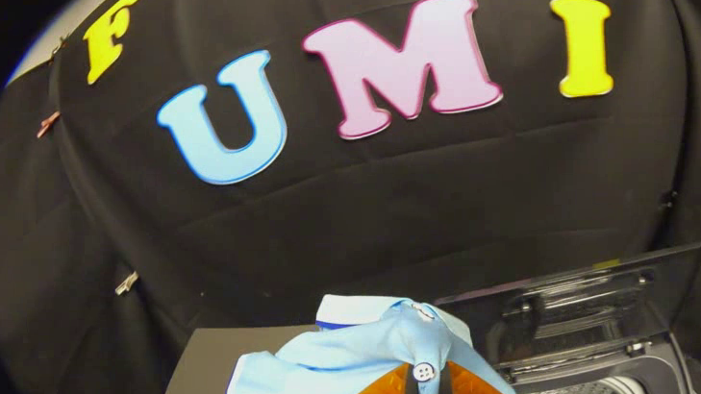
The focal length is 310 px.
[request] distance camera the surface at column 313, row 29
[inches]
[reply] 22.9in
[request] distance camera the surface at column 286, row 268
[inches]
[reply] 35.5in
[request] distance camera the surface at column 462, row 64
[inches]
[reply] 22.8in
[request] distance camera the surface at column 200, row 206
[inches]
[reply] 32.0in
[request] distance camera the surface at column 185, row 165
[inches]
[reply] 29.7in
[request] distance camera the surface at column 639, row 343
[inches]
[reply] 11.0in
